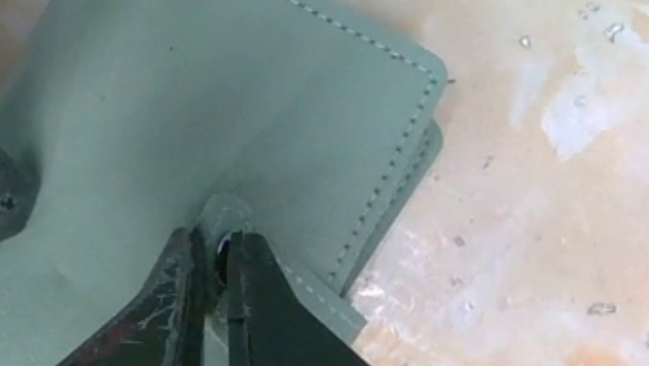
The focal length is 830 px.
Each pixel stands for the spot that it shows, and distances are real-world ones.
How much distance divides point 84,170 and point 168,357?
7.7cm

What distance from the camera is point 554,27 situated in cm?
17.3

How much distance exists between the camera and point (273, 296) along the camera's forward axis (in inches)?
4.33

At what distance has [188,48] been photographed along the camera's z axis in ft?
0.51

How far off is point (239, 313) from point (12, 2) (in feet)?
0.29

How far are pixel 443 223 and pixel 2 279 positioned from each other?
0.09m

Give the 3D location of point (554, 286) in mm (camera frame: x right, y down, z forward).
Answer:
(48, 22, 181)

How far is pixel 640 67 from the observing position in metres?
0.18

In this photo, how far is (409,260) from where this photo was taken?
0.18m

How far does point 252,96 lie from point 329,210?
0.03 m

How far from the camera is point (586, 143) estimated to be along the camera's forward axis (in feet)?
0.58

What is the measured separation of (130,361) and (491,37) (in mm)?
112

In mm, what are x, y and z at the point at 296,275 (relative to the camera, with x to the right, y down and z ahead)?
(-6, 18, 163)

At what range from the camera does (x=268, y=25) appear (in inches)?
6.20

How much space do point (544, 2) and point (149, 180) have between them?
0.09 meters

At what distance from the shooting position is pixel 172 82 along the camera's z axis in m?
0.16

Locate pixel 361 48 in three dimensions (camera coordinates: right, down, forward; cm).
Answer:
(0.7, -2.6, 16.1)

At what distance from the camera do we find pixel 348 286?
0.17m
